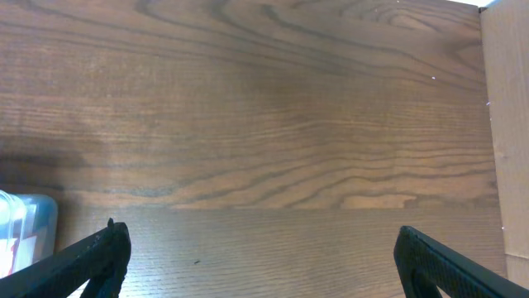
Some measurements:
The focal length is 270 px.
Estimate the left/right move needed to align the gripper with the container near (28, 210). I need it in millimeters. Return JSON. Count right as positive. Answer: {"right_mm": -215}
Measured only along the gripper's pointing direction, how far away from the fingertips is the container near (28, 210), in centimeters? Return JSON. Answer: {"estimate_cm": 12.4}
